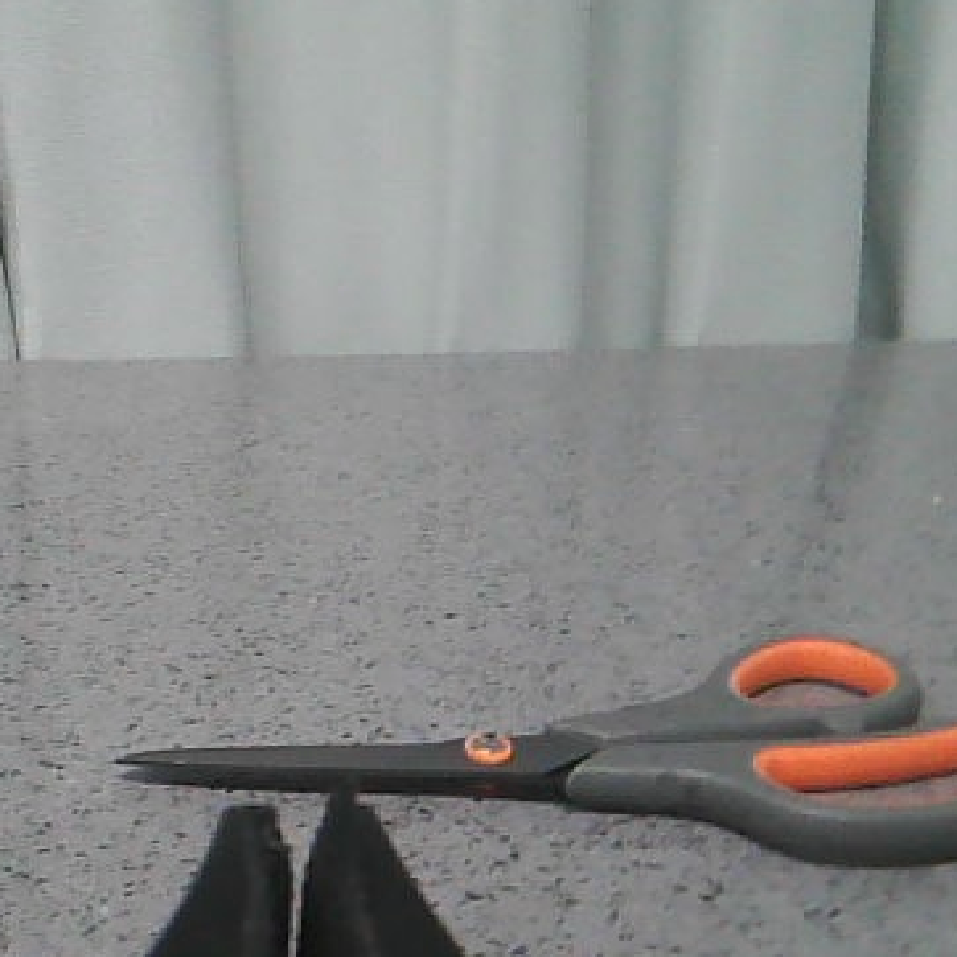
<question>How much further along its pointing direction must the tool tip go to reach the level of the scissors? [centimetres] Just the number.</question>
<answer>14.9</answer>
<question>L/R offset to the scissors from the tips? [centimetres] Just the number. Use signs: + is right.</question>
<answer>+11.1</answer>
